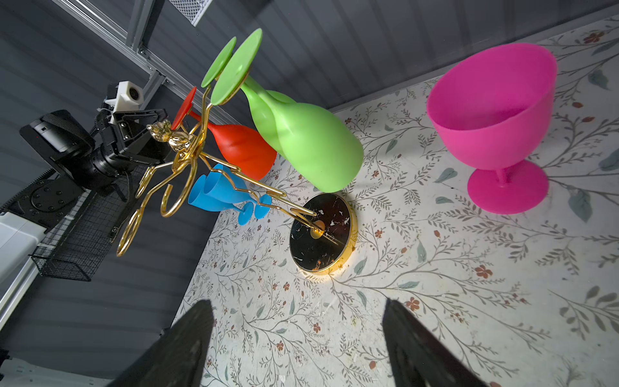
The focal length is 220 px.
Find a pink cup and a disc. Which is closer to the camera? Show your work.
Pink cup: pixel (491, 100), depth: about 22.4 cm
Disc: pixel (321, 255), depth: about 39.9 cm
Depths: 22.4 < 39.9
Answer: pink cup
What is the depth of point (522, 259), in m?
0.240
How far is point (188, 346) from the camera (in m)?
0.070
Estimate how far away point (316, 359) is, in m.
0.346
